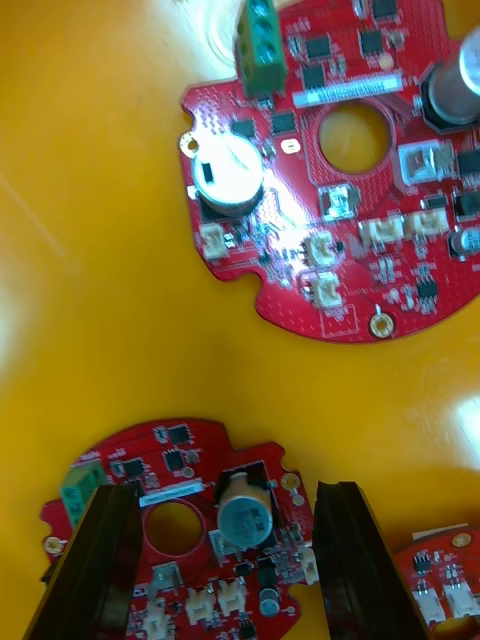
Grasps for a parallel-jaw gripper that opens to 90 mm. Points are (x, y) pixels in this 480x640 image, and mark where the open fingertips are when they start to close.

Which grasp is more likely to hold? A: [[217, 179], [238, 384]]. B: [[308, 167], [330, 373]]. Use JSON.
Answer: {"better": "B", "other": "misses"}

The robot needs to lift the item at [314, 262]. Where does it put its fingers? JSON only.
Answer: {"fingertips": [[313, 193], [326, 348]]}

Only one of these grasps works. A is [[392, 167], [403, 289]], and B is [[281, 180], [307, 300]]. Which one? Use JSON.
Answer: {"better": "A", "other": "misses"}

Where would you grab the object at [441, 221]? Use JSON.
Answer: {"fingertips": [[392, 173], [404, 283]]}

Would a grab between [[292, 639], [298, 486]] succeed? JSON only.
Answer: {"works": false, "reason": "slips"}

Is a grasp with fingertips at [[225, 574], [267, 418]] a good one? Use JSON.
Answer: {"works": true}

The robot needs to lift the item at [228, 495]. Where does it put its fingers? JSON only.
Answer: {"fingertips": [[185, 495], [304, 499]]}

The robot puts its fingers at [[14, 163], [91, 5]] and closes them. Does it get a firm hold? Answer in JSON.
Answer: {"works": false, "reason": "misses"}

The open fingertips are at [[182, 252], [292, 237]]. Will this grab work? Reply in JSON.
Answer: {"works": false, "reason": "slips"}

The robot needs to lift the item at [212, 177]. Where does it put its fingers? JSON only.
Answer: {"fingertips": [[220, 117], [228, 277]]}

